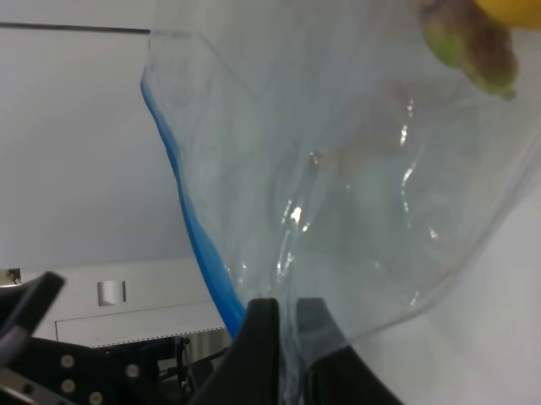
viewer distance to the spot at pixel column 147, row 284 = 140.6 cm.
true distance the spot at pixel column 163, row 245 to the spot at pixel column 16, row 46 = 38.1 cm.
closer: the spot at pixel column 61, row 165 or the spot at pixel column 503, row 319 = The spot at pixel column 503, row 319.
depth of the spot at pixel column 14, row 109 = 67.7 cm.
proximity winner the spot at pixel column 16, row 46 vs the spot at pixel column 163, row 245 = The spot at pixel column 16, row 46.
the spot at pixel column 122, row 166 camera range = 76.6 cm.
